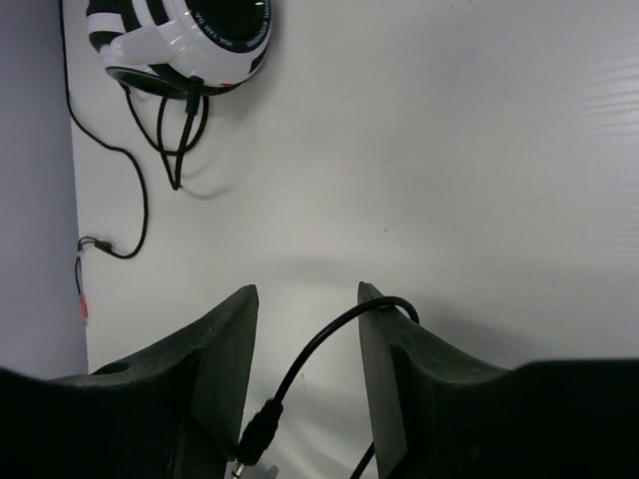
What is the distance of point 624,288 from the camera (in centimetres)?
17.1

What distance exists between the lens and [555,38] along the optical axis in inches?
7.08

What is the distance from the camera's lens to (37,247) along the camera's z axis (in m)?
0.58

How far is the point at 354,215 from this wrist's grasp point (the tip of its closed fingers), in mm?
118

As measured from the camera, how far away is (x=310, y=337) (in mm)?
292

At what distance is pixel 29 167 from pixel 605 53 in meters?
0.68

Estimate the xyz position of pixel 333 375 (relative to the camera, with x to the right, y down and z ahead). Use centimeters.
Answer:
(0.9, 9.5, 28.0)

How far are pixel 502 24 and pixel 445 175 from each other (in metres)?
0.08

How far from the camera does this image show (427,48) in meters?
0.22

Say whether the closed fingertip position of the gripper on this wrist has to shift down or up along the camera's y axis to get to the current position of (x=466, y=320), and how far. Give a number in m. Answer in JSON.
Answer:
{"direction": "down", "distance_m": 0.024}

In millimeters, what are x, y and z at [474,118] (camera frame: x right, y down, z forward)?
(80, -65, 206)

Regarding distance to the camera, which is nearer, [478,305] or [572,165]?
[572,165]

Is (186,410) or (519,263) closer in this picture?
(186,410)

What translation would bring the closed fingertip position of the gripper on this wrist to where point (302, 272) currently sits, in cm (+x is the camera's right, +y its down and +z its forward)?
(-0.9, 0.3, 14.3)

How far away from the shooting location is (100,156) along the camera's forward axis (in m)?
0.50

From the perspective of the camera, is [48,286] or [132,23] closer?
[132,23]

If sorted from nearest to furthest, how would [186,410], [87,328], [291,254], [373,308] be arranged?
[186,410]
[373,308]
[291,254]
[87,328]

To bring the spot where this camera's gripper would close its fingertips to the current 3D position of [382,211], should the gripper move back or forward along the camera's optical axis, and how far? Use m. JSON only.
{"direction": "forward", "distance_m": 0.096}

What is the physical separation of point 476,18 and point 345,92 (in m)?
0.09

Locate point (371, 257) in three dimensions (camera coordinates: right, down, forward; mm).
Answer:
(32, 10, 252)

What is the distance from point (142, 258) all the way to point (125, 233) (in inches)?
1.91

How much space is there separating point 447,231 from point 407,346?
5.76 inches

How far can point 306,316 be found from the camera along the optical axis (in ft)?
0.96

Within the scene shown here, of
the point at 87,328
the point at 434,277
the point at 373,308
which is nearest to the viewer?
the point at 373,308

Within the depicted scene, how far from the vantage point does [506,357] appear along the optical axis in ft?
0.67

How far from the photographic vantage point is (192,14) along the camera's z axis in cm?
22.8

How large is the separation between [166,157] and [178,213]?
2.30 inches
